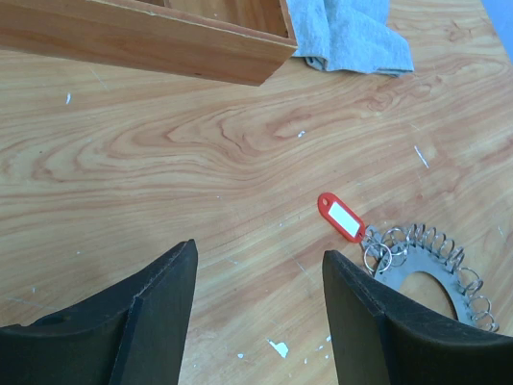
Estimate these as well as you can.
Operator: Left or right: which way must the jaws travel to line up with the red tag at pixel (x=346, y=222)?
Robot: Right
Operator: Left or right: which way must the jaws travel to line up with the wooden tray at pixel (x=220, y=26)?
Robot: Left
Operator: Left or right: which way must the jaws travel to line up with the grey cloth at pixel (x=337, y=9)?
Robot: Right
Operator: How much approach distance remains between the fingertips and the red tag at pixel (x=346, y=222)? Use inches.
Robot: 4 inches
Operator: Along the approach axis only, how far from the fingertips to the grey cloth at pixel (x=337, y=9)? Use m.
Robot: 0.26 metres
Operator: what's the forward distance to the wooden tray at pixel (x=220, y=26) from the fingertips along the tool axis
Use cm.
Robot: 14 centimetres
